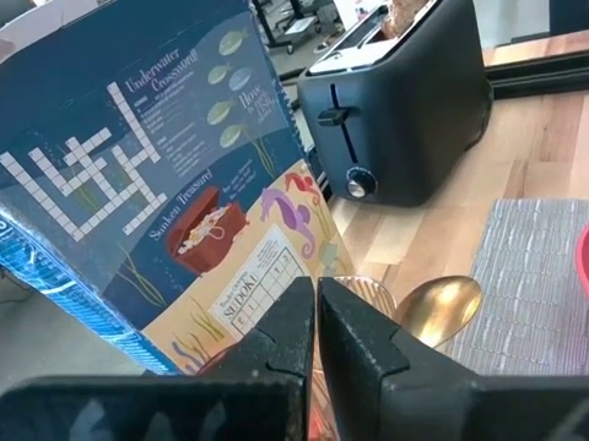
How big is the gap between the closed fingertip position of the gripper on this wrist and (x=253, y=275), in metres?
0.216

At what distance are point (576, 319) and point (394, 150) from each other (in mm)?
217

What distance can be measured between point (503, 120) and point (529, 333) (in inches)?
12.80

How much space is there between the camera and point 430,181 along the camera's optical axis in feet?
1.490

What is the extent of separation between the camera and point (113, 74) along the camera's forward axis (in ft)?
0.701

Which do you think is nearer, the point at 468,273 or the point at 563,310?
the point at 563,310

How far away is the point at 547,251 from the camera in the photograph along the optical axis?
1.190ft

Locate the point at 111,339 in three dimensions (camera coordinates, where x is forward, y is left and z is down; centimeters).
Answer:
(26.2, 12.4, 8.1)

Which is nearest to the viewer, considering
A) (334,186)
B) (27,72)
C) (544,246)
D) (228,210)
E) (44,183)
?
(27,72)

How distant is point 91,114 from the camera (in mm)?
211

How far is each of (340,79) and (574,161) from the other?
0.267 meters

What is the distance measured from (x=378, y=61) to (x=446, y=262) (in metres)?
0.207

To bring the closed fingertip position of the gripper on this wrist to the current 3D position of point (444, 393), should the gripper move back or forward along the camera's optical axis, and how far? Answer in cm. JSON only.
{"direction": "back", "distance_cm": 6.9}

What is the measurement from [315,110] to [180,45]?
215 millimetres

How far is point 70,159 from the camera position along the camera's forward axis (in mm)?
209

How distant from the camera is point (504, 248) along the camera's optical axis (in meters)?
0.385

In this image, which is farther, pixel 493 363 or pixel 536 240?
pixel 536 240

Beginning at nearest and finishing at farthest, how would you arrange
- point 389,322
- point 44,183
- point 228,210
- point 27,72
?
point 389,322 < point 27,72 < point 44,183 < point 228,210

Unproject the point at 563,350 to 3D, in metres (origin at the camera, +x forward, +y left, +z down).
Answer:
(0.296, -0.197, 0.096)

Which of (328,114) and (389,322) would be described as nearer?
(389,322)

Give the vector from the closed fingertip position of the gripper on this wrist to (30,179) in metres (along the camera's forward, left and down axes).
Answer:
(0.086, 0.140, -0.041)

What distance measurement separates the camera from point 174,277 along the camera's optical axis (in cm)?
26.9

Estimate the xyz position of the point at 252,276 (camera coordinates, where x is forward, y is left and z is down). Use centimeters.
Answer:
(31.9, 3.4, 4.5)

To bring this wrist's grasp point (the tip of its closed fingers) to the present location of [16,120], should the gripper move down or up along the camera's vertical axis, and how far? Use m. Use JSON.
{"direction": "up", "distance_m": 0.068}

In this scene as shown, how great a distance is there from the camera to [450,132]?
18.48 inches

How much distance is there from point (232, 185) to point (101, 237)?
0.103 meters

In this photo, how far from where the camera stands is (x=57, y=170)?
205 mm
